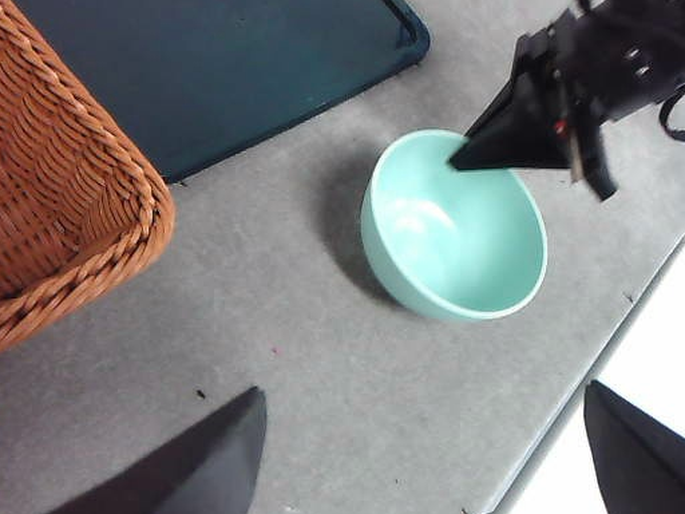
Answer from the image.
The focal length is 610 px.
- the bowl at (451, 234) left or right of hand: right
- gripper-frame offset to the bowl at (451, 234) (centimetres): right: 1.5, down: 6.1 and forward: 28.9
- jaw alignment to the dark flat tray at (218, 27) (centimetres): left: 13.9 and up: 7.1
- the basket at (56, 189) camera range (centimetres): 29.7
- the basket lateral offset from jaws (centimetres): left: 18.1
